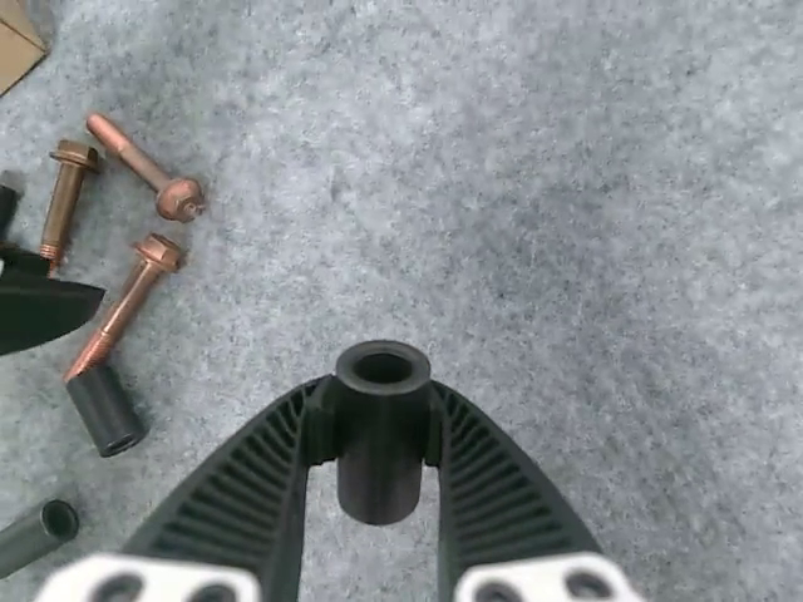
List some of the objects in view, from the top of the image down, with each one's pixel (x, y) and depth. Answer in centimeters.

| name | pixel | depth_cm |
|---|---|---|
| cardboard box | [21, 48] | 26.5 |
| copper bolt | [75, 158] | 25.1 |
| copper bolt | [178, 200] | 23.6 |
| copper bolt | [158, 255] | 23.7 |

